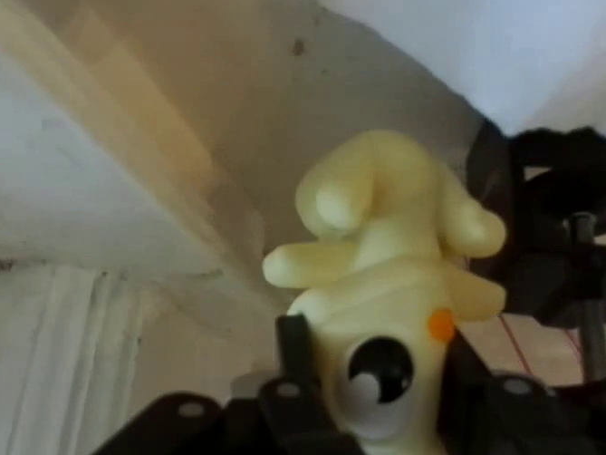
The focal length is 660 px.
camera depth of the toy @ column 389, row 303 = 152mm
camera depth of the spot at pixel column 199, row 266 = 215mm
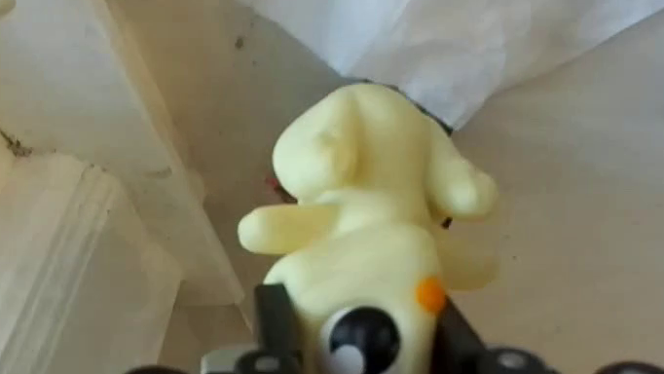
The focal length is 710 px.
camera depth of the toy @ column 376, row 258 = 156mm
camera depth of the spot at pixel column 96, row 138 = 341mm
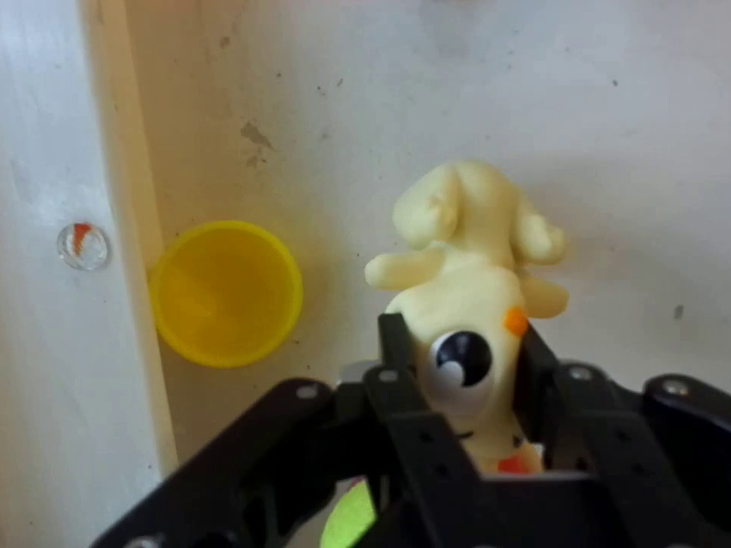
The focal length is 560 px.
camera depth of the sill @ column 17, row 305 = 202mm
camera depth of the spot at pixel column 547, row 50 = 218mm
